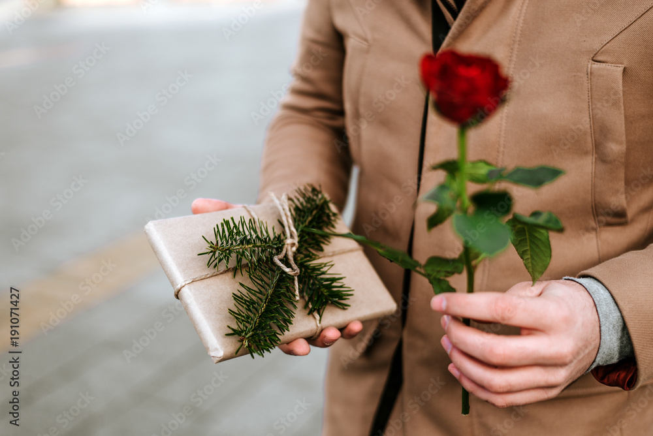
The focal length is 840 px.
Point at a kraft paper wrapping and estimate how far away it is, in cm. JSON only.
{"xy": [221, 286], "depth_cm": 78.4}
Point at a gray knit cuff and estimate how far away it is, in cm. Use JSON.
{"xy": [608, 325], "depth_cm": 74.4}
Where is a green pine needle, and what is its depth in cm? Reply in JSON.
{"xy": [270, 279], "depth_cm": 78.8}
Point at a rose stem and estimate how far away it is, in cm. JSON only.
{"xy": [463, 206], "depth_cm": 60.0}
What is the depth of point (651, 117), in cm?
80.6
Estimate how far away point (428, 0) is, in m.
0.894
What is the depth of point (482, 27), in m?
0.844
